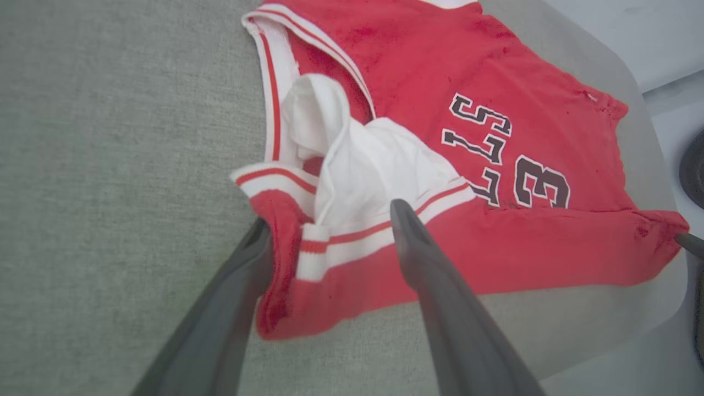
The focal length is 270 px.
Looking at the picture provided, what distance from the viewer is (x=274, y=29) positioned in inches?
6.58

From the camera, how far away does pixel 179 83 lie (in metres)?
0.14

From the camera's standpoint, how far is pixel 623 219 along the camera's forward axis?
0.28 m

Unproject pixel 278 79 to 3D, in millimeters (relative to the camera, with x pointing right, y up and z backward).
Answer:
(-43, 65, -162)

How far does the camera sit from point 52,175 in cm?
11.5

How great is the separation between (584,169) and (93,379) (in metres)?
0.41

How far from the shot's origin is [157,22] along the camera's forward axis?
146 millimetres

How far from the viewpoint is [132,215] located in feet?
0.41

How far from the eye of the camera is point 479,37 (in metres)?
0.25

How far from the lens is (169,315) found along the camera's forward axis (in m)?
0.12

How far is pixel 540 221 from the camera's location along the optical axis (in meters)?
0.23

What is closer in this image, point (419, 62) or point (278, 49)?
point (278, 49)

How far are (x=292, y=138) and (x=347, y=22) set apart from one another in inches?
3.89

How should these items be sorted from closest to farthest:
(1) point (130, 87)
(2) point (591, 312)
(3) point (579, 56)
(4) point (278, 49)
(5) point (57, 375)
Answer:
(5) point (57, 375) → (1) point (130, 87) → (4) point (278, 49) → (2) point (591, 312) → (3) point (579, 56)

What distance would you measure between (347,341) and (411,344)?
4.7cm

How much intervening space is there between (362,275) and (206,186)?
0.10m

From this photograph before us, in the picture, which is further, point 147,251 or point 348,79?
point 348,79

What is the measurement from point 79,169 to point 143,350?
0.09 metres

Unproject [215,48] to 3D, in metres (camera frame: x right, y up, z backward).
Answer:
(-0.078, 0.081, -0.156)

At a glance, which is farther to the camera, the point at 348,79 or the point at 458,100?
the point at 458,100

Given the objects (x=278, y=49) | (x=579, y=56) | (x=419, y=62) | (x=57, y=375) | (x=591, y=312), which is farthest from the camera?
(x=579, y=56)

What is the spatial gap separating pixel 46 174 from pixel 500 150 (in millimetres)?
290

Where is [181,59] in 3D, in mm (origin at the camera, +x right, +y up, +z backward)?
(-93, 71, -147)
